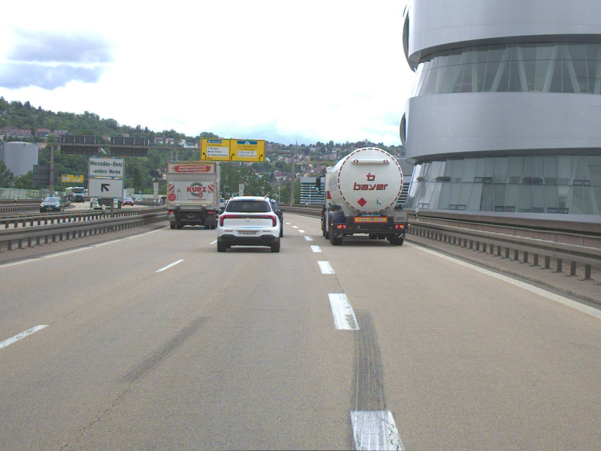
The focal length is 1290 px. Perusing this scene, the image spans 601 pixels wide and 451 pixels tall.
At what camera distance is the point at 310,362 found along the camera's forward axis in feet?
40.7

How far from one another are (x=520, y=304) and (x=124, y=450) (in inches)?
486

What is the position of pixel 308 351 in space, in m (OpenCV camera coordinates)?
(0.08, 1.29, 13.23)

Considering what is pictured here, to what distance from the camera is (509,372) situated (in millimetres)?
11788

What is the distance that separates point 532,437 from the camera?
8.54 metres

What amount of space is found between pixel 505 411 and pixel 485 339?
4984 millimetres

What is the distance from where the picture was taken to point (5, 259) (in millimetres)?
30040

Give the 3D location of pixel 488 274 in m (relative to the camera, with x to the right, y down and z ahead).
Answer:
(4.03, 1.04, 27.59)

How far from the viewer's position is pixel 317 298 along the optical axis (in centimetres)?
2015

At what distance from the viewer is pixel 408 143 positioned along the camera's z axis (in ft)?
142

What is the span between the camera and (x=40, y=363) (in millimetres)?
12087

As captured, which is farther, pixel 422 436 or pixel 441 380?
pixel 441 380

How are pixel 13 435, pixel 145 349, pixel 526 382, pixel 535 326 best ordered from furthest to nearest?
1. pixel 535 326
2. pixel 145 349
3. pixel 526 382
4. pixel 13 435

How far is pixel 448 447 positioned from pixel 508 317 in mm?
9293

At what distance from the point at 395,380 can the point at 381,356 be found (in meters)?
1.69

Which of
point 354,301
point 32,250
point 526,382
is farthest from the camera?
point 32,250

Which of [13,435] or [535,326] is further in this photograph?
[535,326]

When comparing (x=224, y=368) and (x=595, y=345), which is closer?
(x=224, y=368)

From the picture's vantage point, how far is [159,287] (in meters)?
22.5

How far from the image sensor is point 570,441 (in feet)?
27.6

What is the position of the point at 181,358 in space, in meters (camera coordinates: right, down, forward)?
(-1.16, 1.29, 12.58)

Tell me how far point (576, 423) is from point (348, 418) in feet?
5.31

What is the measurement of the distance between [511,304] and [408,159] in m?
23.9
